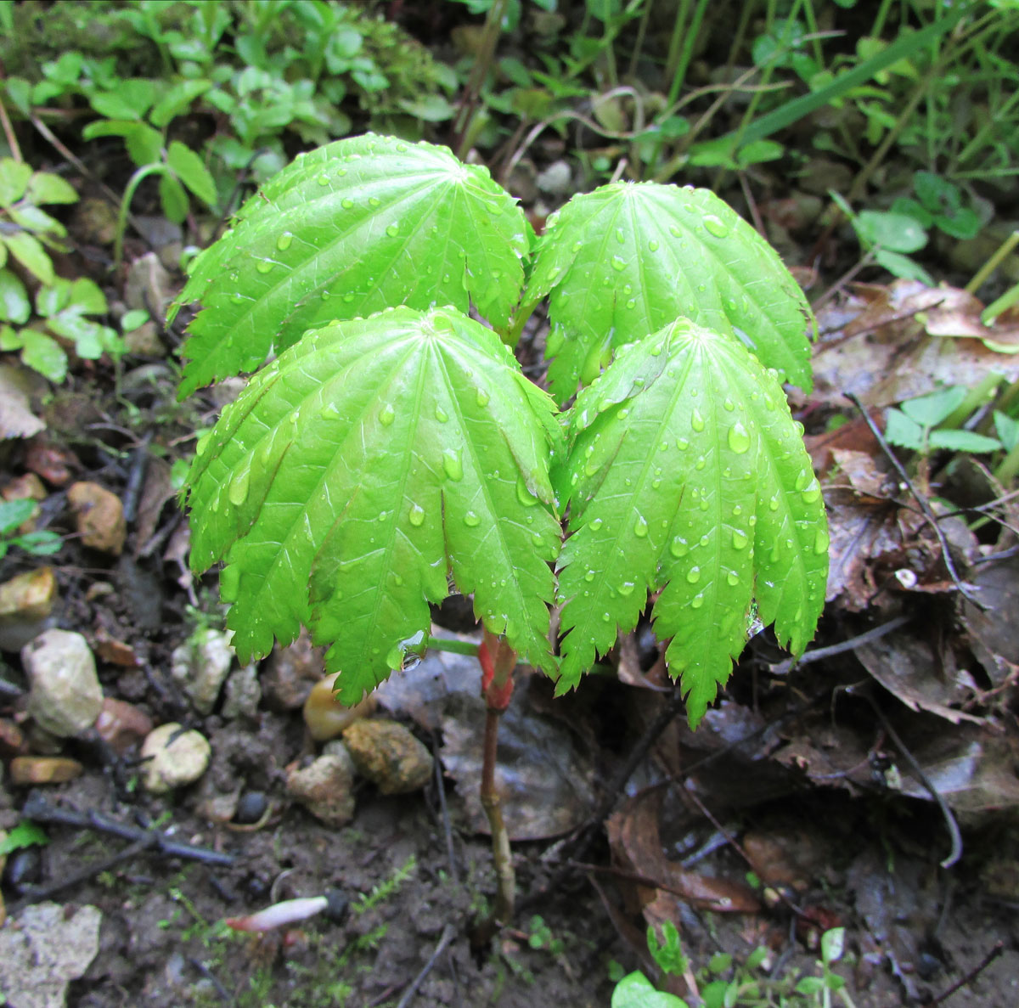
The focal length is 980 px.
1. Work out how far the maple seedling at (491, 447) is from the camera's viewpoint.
0.123 m
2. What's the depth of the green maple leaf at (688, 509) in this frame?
0.124 m
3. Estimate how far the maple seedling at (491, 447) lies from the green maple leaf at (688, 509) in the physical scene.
0.026 m
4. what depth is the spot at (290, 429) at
0.125 m
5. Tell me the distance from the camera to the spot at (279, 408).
0.127 m
